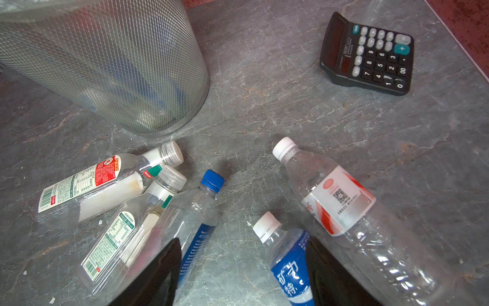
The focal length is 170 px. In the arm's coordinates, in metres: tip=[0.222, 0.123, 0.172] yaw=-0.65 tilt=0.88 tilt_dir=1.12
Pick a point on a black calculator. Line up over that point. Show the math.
Black calculator: at (367, 55)
Where the gripper would land: (262, 234)
Gap right in the picture ≈ 0.184 m
Gap up in the picture ≈ 0.252 m
Picture right, in the arm's axes = (cos(yaw), sin(yaw)) = (cos(-0.65), sin(-0.65)) = (0.796, -0.605)
Picture up, in the arm's axes = (-sin(yaw), cos(yaw)) = (0.605, 0.796)
Move = gap right × picture right + gap up × picture up = 0.184 × (0.796, -0.605) + 0.252 × (0.605, 0.796) = (0.299, 0.089) m
New position = tip + move = (0.222, 0.123) + (0.299, 0.089) = (0.521, 0.212) m
Length of the move = √(0.299² + 0.089²) = 0.312 m
Lined up to begin with (within 0.02 m)? 0.312 ≥ 0.02, so no
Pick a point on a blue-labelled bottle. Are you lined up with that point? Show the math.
Blue-labelled bottle: at (286, 244)
Where the gripper would land: (262, 234)
Gap right in the picture ≈ 0.026 m
Gap up in the picture ≈ -0.009 m
Picture right, in the arm's axes = (cos(yaw), sin(yaw)) = (cos(-0.65), sin(-0.65)) = (0.796, -0.605)
Picture up, in the arm's axes = (-sin(yaw), cos(yaw)) = (0.605, 0.796)
Move = gap right × picture right + gap up × picture up = 0.026 × (0.796, -0.605) + (-0.009) × (0.605, 0.796) = (0.015, -0.023) m
New position = tip + move = (0.222, 0.123) + (0.015, -0.023) = (0.237, 0.100) m
Length of the move = √(0.015² + (-0.023)²) = 0.027 m
Lined up (within 0.02 m)? 0.027 ≥ 0.02, so no
